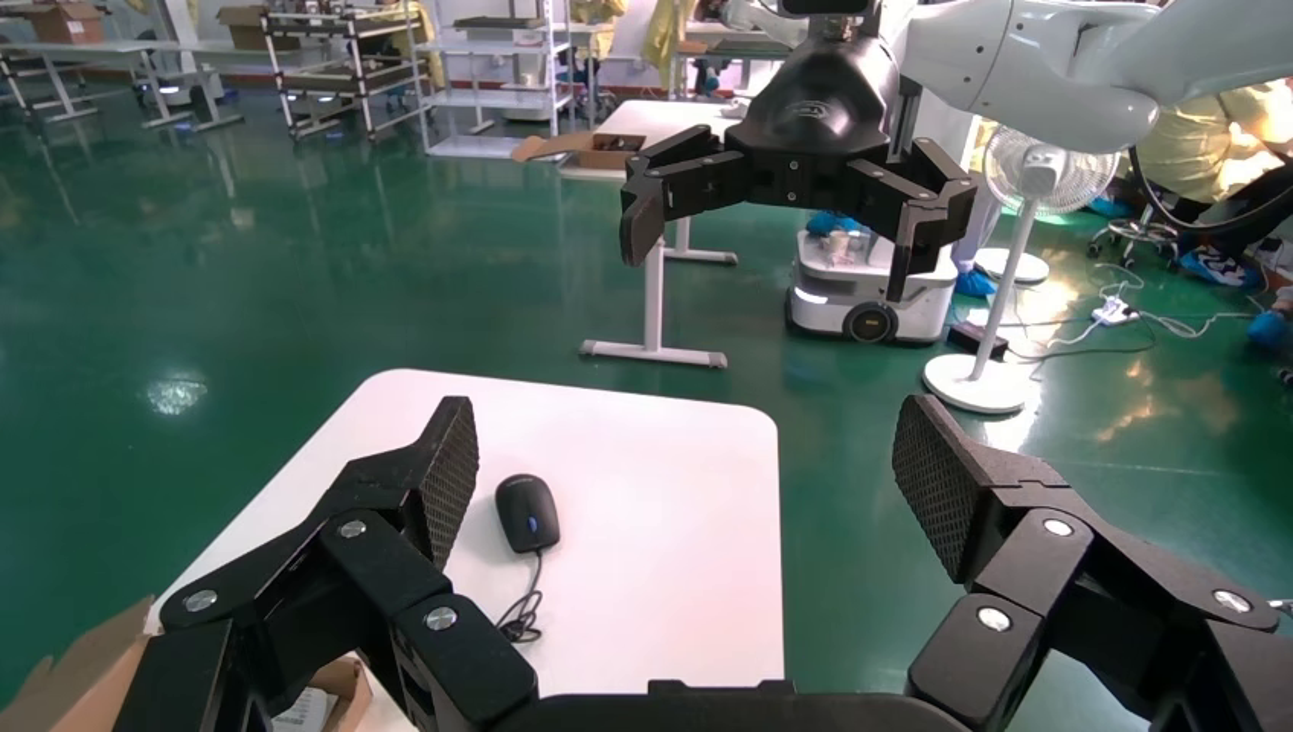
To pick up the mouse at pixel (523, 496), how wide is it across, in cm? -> 5.3
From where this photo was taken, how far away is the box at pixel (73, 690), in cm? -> 48.4
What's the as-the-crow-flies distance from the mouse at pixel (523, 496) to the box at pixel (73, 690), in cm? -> 35.7
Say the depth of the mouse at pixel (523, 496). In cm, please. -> 63.2
